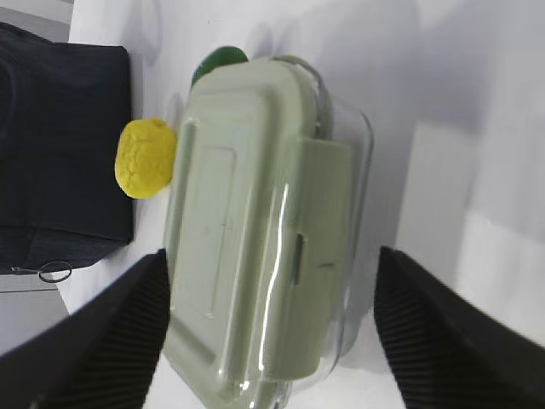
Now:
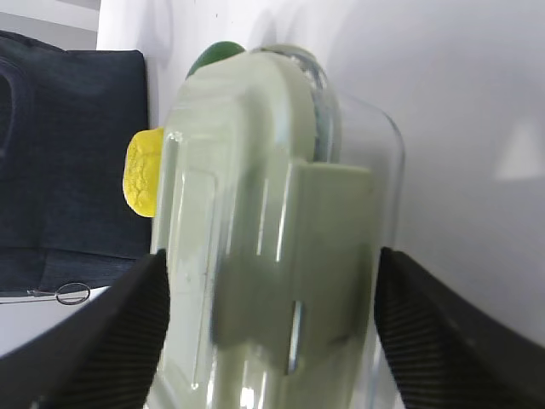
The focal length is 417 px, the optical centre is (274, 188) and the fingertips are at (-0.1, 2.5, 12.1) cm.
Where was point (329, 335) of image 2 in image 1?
[322, 261]
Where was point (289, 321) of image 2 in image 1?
[297, 249]
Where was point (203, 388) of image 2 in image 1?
[221, 314]
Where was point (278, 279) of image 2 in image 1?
[290, 219]
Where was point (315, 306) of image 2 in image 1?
[314, 240]
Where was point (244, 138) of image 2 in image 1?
[264, 123]
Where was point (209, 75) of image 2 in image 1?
[228, 75]
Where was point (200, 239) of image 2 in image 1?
[218, 199]
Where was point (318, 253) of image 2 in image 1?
[317, 202]
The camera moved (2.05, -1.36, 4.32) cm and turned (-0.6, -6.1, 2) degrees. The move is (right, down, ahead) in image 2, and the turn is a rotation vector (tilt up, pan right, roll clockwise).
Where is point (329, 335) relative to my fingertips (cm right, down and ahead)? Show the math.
In image 1: (322, 261)
Lens distortion: small
Without the rotation = (322, 261) rotated by (0.6, 6.1, -2) degrees = (370, 255)
Parallax in y = 255 - 335 = -80 px
Pixels from centre = 255 - 188 = 67 px
Depth = (focal length × move down - pixels from centre × move ahead) / parallax = (417 × (-1.36) - 67 × 4.32) / (-80) = (-567.12 - 289.44) / (-80) = -856.56 / (-80) = 10.7 cm
Right of the camera = (x - centre x) × depth / focal length = (329 - 274) × 10.7 / 417 = 1.4 cm
Down from the camera = (y - centre y) × depth / focal length = (335 - 188) × 10.7 / 417 = 3.8 cm
Offset = (right, down, depth) - fingertips = (1.4, 3.8, 10.7) - (-0.1, 2.5, 12.1) = (1.5, 1.3, -1.4) cm
Is that point where the fingertips would close? yes
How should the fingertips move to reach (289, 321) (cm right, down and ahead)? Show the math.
In image 1: (297, 249)
Lens distortion: small
Without the rotation = (297, 249) rotated by (0.6, 6.1, -2) degrees = (344, 244)
Parallax in y = 244 - 321 = -77 px
Pixels from centre = 244 - 188 = 56 px
Depth = (focal length × move down - pixels from centre × move ahead) / parallax = (417 × (-1.36) - 56 × 4.32) / (-77) = (-567.12 - 241.92) / (-77) = -809.04 / (-77) = 10.5 cm
Right of the camera = (x - centre x) × depth / focal length = (289 - 274) × 10.5 / 417 = 0.4 cm
Down from the camera = (y - centre y) × depth / focal length = (321 - 188) × 10.5 / 417 = 3.3 cm
Offset = (right, down, depth) - fingertips = (0.4, 3.3, 10.5) - (-0.1, 2.5, 12.1) = (0.5, 0.8, -1.6) cm
Is that point where the fingertips would close? yes
